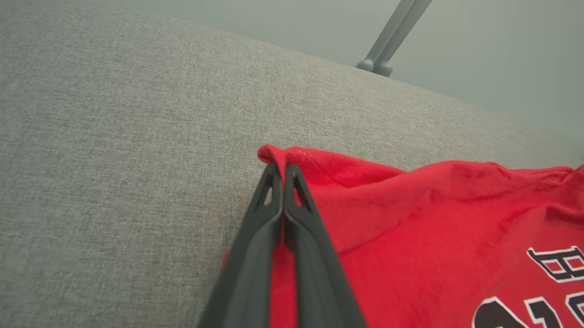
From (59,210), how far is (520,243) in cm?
29.1

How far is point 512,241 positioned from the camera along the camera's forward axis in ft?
0.65

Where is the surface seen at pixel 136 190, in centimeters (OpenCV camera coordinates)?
(-7.9, 1.3, 13.0)

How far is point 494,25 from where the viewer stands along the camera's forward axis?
599 millimetres

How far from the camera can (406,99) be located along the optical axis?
0.30 m

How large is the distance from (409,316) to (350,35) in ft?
1.86

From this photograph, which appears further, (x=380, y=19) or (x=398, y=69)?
(x=398, y=69)

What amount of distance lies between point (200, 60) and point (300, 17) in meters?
0.40

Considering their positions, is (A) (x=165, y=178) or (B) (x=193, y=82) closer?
(A) (x=165, y=178)

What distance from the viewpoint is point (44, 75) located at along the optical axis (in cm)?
15.2

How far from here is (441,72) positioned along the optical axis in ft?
2.27

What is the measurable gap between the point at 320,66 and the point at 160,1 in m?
0.40

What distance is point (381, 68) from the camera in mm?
655

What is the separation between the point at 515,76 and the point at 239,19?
2.389ft

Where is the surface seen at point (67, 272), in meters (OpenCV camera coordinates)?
(-0.093, 0.045, 0.101)

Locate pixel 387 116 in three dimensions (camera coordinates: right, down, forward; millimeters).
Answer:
(89, -45, 253)

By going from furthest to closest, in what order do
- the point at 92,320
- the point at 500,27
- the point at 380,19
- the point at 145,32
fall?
the point at 500,27
the point at 380,19
the point at 145,32
the point at 92,320

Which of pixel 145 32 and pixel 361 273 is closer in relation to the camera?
pixel 361 273

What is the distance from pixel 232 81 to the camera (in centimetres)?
20.5

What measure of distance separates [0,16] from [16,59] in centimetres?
6.3

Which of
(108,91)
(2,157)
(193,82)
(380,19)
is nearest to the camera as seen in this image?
(2,157)

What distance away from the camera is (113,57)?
0.589 ft

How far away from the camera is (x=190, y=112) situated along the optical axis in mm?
171
